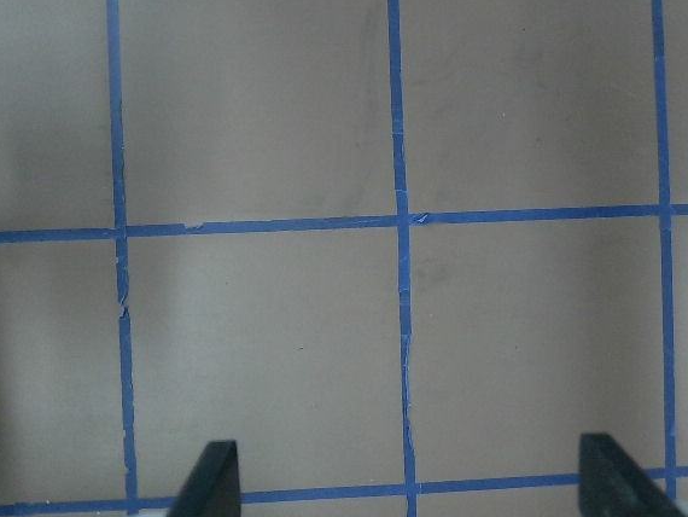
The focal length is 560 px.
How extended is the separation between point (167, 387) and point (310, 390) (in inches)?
4.88

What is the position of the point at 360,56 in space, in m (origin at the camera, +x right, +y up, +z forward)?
(0.014, 0.174, 0.480)

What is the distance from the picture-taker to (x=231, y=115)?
1.580ft

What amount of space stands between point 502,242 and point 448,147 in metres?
0.095

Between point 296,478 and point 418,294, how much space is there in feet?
0.639

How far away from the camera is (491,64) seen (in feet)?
1.579

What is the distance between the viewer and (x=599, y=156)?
48.6 centimetres

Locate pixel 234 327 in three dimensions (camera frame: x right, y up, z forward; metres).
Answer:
(-0.094, -0.060, 0.491)

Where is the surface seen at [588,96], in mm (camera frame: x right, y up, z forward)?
(215, 143, 483)

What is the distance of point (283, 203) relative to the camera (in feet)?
1.595

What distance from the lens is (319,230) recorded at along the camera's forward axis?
1.600 ft

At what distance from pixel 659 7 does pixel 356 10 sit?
0.267 m

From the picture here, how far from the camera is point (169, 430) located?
49.5 cm

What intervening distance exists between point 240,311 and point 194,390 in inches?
3.15

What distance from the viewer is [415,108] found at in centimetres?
48.3

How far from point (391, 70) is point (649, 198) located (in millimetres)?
255

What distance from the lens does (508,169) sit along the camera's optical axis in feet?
1.595

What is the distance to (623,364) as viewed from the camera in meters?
0.495
